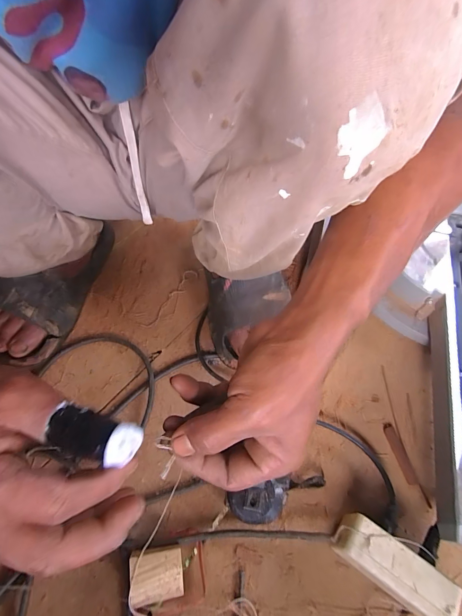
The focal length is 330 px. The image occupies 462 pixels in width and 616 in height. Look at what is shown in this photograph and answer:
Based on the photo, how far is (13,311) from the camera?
437mm

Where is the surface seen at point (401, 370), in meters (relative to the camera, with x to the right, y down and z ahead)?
(0.242, 0.088, 0.466)

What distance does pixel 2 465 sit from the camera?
0.162 meters

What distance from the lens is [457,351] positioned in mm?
397

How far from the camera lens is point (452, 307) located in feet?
1.411

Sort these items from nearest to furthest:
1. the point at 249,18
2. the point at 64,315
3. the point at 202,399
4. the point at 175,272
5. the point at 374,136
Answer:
the point at 249,18 → the point at 374,136 → the point at 202,399 → the point at 64,315 → the point at 175,272

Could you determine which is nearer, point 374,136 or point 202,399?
point 374,136

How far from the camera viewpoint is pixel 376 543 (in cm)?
31.6

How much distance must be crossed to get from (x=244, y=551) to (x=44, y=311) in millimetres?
377

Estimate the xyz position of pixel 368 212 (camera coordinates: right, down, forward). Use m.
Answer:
(0.101, -0.070, 0.241)

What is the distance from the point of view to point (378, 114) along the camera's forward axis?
123mm

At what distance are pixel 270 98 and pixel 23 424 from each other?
0.651 ft

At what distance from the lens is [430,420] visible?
1.400ft

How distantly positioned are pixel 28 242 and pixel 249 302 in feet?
0.871

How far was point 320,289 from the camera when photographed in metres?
0.235

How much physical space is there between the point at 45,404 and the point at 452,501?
377 mm

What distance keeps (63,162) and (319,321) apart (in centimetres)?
25.7

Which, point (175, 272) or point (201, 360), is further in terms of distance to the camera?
point (175, 272)

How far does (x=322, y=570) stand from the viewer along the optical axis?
349 millimetres

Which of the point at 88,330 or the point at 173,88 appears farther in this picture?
the point at 88,330

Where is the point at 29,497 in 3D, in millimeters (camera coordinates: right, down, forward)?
(-98, 92, 160)

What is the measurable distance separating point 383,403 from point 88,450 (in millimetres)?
387

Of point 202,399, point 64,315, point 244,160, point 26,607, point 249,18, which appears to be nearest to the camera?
point 249,18
